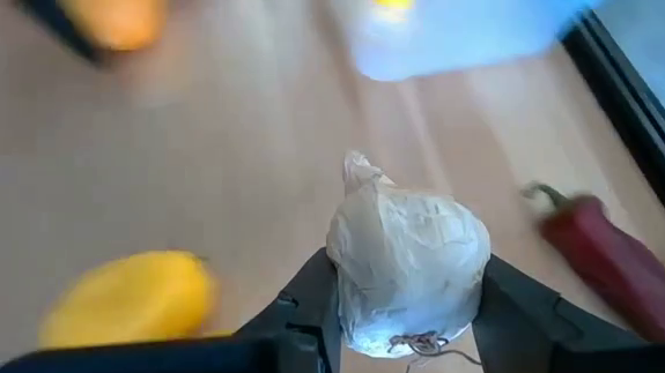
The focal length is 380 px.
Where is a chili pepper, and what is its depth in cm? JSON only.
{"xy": [610, 259], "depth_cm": 20.4}
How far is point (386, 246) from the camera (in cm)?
8.4
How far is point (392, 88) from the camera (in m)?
0.274
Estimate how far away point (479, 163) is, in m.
0.256
